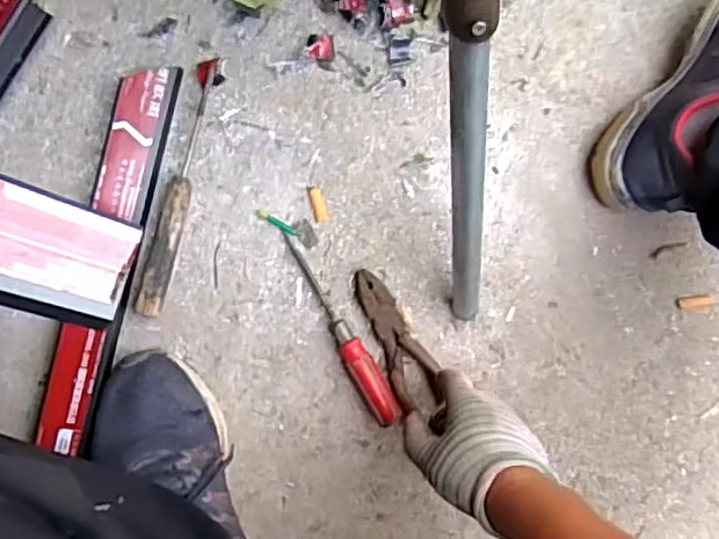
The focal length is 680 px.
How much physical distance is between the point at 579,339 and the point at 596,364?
3.2 cm

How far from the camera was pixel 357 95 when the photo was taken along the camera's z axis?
64.4 centimetres

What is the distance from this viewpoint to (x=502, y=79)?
653 millimetres

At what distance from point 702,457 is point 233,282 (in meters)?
0.50

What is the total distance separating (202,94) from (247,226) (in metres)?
0.13

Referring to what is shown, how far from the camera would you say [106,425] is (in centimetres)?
59.6

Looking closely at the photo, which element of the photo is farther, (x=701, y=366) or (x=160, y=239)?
(x=701, y=366)

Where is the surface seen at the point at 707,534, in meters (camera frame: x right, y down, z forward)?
(0.355, 0.271, 0.675)

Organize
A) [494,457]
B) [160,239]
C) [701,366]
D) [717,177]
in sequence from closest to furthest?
[494,457]
[717,177]
[160,239]
[701,366]

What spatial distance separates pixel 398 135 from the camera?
25.50 inches

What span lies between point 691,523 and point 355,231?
451 millimetres

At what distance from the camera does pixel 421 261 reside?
2.136ft

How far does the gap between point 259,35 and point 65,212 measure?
1.309 ft

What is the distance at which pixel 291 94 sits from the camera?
0.64 metres

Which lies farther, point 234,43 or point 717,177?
point 234,43

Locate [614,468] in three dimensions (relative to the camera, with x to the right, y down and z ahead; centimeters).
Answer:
(25.5, 20.0, 66.8)

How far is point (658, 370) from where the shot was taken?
671 millimetres

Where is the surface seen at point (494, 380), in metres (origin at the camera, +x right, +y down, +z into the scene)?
(0.132, 0.109, 0.660)

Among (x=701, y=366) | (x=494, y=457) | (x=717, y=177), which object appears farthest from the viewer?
(x=701, y=366)

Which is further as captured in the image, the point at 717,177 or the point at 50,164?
the point at 50,164

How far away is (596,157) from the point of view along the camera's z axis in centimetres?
64.1

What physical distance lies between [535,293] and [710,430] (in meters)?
0.23

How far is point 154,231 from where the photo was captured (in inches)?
24.33
